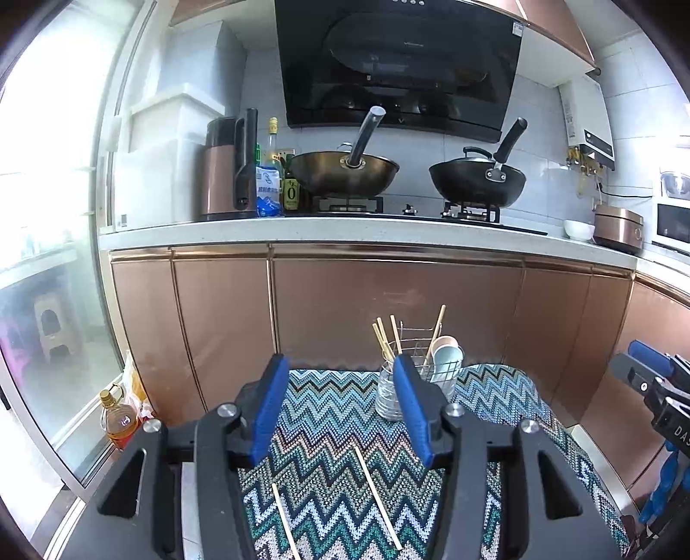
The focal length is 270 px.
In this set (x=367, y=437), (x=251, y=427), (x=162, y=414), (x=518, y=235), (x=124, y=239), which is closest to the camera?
(x=251, y=427)

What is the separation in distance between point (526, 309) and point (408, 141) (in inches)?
31.14

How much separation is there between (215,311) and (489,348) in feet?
2.176

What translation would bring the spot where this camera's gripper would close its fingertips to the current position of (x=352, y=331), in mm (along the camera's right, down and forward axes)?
(25, 55, 435)

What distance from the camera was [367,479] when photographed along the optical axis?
31.0 cm

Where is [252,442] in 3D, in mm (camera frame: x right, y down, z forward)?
(-27, 46, 67)

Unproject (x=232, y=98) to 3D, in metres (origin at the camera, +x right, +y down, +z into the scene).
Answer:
(-0.451, -0.793, 0.818)

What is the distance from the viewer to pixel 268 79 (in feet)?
2.841

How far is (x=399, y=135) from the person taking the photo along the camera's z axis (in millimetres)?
933

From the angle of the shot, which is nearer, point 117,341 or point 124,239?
point 124,239

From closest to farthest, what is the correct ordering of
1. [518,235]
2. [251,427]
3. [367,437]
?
[251,427]
[367,437]
[518,235]

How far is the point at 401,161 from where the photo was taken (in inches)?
38.10

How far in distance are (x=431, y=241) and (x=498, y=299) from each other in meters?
0.221

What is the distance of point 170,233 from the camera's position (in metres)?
0.507

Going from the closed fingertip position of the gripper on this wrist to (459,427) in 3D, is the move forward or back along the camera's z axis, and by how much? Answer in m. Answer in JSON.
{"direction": "back", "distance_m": 0.063}

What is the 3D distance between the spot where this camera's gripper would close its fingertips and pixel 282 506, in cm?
29.7

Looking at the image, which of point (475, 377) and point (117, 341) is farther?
point (117, 341)

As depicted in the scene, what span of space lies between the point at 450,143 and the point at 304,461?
1.177 m

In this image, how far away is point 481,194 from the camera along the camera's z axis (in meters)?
0.641

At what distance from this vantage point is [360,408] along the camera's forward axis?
46.8 centimetres

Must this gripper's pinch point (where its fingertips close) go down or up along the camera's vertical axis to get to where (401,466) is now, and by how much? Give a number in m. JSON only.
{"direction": "down", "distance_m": 0.234}

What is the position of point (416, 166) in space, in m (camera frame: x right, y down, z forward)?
(0.308, -0.504, 0.971)

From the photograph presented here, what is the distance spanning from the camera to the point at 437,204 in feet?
3.320

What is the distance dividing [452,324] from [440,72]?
769mm

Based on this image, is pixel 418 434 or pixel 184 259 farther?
pixel 184 259

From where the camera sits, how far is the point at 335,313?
1.817 ft

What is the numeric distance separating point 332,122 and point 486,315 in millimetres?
876
